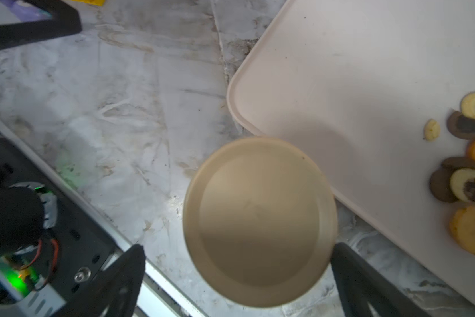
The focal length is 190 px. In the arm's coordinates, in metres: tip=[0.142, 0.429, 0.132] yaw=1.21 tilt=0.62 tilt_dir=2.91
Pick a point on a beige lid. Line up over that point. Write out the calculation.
Beige lid: pixel (259, 215)
Going straight down, the gripper lands at: (241, 251)
Offset right in the image ≈ 0.009 m
Offset up in the image ≈ 0.017 m
Image right, in the arm's axes = (cos(yaw), sin(yaw)) = (cos(1.21), sin(1.21)) = (0.353, 0.936)
Image up, in the arm's axes = (-sin(yaw), cos(yaw)) = (-0.936, 0.353)
Move = offset right × image right + offset up × image up = 0.009 × (0.353, 0.936) + 0.017 × (-0.936, 0.353) = (-0.013, 0.014) m
Target = tip + move = (0.142, 0.429) + (-0.013, 0.014) = (0.129, 0.443) m
Distance to move = √((-0.013)² + 0.014²) = 0.019 m
Lined up already (within 0.02 m)? 0.019 < 0.02, so yes
